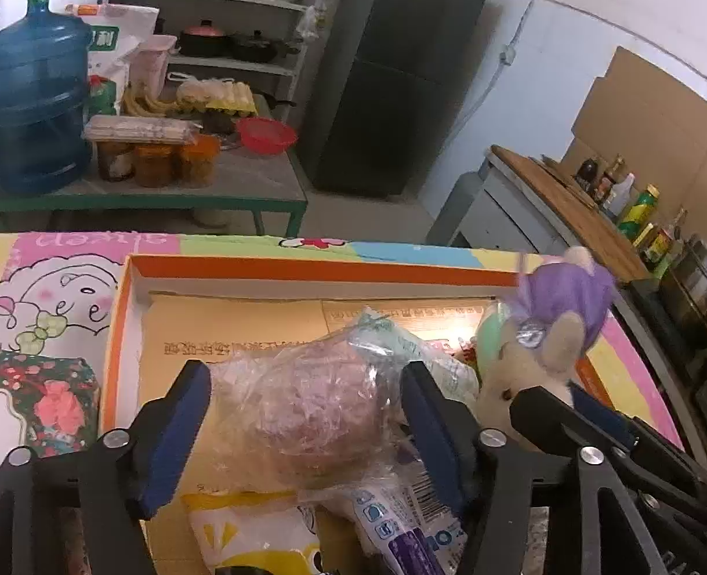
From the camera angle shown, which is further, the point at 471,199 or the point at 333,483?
the point at 471,199

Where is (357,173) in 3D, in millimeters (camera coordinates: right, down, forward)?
(31, -621, 1900)

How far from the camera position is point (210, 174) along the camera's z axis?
0.738m

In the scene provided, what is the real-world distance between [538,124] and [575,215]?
812mm

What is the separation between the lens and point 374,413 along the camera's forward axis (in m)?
0.108

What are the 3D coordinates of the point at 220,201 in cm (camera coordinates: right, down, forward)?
(-29.3, -19.2, 74.3)

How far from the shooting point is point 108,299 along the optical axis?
165mm

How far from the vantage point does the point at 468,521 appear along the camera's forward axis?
0.209ft

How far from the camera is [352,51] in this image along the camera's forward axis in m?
1.407

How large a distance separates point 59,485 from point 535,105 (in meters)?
1.850

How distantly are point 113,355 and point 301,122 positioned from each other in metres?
2.148

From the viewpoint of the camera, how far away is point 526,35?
1.304 m

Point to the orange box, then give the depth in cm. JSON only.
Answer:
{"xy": [315, 271], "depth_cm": 20.1}

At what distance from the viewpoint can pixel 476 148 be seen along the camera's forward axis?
1.757 metres

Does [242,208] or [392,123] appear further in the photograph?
[392,123]

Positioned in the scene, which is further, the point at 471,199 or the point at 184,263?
the point at 471,199

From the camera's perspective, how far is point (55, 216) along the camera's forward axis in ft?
3.107

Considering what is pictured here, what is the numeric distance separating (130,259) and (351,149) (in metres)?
1.765
